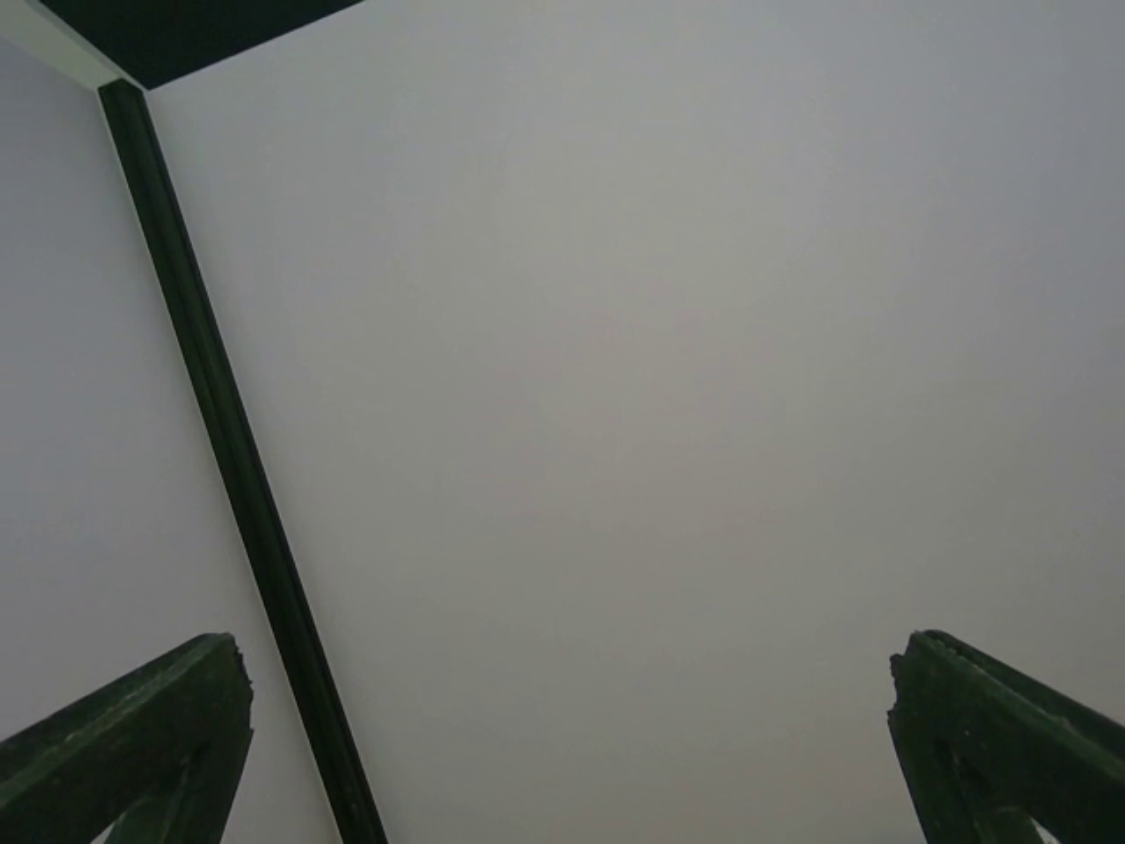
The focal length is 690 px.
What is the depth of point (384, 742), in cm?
67.7
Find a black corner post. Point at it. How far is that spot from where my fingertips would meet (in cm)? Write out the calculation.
Where the fingertips would meet: at (566, 675), depth ≈ 9.5 cm
Black corner post: at (123, 104), depth ≈ 64.3 cm
Forward = object depth - fingertip depth = 64.3 - 9.5 = 54.8 cm
Right of the fingertips ≈ -41.1 cm
Down from the fingertips ≈ -33.7 cm
Straight-line distance = sqrt(forward^2 + right^2 + down^2) = sqrt(54.8^2 + (-41.1)^2 + (-33.7)^2) = 76.3 cm
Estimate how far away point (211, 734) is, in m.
0.085
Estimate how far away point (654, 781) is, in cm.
65.9
